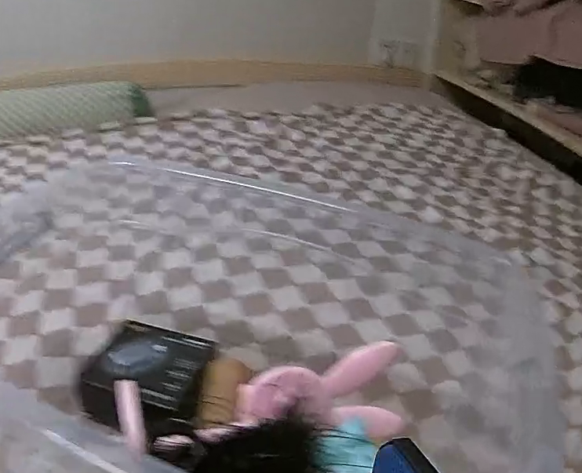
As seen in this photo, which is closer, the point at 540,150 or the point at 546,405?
the point at 546,405

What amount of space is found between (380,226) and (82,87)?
90.5 cm

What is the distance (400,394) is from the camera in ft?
1.53

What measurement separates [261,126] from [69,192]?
70.1cm

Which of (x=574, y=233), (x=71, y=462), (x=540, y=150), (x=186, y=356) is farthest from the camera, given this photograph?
(x=540, y=150)

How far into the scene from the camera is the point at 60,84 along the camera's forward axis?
1030mm

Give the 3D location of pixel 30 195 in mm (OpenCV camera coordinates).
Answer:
(-201, -37, 339)

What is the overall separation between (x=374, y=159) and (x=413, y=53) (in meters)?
0.64

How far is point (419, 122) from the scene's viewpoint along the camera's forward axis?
116.6 centimetres

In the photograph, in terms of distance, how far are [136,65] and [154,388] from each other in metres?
0.94

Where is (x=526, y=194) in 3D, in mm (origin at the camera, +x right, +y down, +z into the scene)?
(489, -98, 911)

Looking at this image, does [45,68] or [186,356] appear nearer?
[186,356]

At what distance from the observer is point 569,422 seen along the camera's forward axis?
0.45m

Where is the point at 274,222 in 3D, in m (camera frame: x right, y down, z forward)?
(-0.012, -0.011, 0.369)

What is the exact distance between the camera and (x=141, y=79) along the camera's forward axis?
3.671 feet

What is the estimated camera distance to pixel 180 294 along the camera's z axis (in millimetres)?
553

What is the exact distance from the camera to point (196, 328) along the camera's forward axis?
1.679 feet

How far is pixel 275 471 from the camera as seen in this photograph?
0.29 meters

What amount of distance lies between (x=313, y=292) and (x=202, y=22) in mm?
829

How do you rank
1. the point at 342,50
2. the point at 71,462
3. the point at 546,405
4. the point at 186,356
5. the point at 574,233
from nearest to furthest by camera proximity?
the point at 71,462
the point at 546,405
the point at 186,356
the point at 574,233
the point at 342,50

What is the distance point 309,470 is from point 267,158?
677mm

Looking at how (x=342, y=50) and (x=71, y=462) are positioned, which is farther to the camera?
(x=342, y=50)

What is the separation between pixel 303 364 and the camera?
0.49 metres
